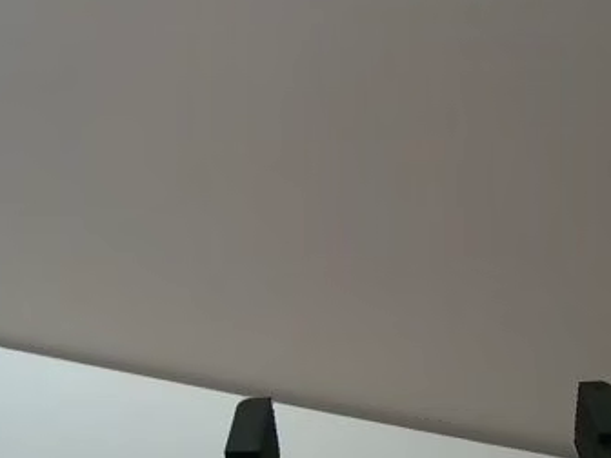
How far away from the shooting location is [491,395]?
440 mm

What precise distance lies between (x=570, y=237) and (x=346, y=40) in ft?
0.541

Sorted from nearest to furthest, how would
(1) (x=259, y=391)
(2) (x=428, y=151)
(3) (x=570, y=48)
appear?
(3) (x=570, y=48)
(2) (x=428, y=151)
(1) (x=259, y=391)

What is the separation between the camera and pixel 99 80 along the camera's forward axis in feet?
1.586

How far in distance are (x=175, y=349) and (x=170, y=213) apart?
108 mm

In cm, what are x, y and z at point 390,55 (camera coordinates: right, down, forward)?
(4.7, -9.5, 39.0)

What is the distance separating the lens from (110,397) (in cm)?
51.8

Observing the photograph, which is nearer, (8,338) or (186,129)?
(186,129)

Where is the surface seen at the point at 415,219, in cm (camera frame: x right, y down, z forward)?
(6.5, -0.6, 41.9)

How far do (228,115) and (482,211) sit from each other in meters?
0.167

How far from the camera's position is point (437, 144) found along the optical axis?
39.6 centimetres

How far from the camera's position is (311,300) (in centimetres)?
47.4

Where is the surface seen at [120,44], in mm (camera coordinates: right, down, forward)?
(-113, -115, 465)

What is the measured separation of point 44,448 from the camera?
47.6cm

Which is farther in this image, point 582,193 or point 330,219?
point 330,219

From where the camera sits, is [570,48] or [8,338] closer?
[570,48]

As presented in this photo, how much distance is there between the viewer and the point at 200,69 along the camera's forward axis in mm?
446

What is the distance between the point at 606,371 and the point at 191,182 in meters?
0.285

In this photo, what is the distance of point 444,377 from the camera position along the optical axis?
45.0 centimetres

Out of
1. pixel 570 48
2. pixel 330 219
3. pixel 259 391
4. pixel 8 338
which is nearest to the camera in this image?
pixel 570 48

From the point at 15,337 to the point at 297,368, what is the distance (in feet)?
0.822

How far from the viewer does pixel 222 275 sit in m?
0.498

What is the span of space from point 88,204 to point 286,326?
166 mm
